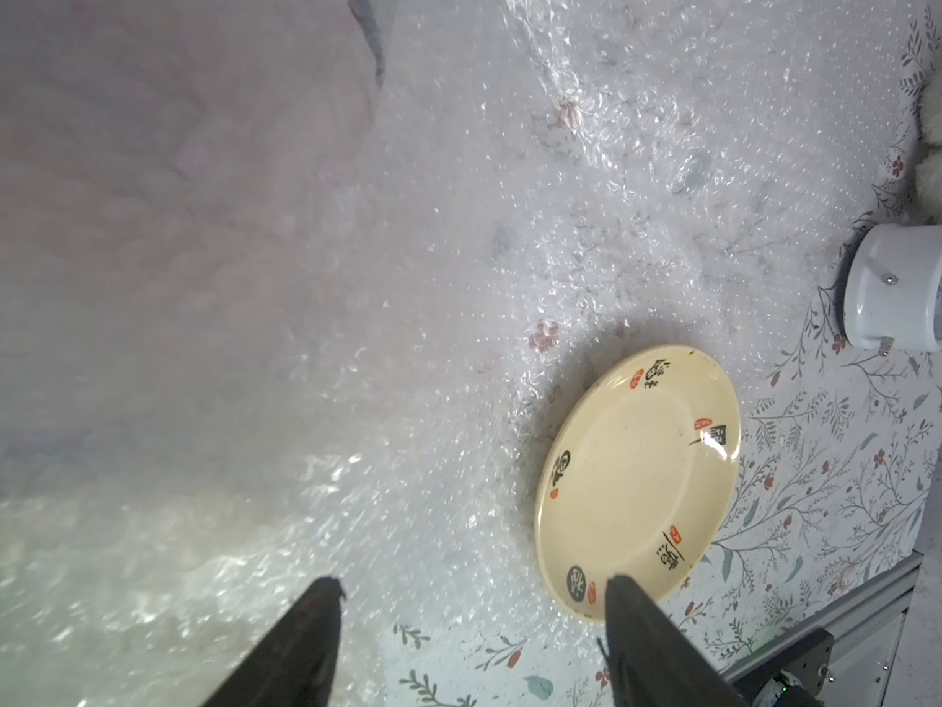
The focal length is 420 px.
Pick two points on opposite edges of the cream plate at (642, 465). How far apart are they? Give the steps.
Real size ~ 14.7 cm
Opposite edges: (575, 613), (700, 351)
Apparent size = sqrt((700 - 575)**2 + (613 - 351)**2) = 290 px
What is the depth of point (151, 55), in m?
0.115
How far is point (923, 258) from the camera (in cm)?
27.6
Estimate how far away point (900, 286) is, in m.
0.281
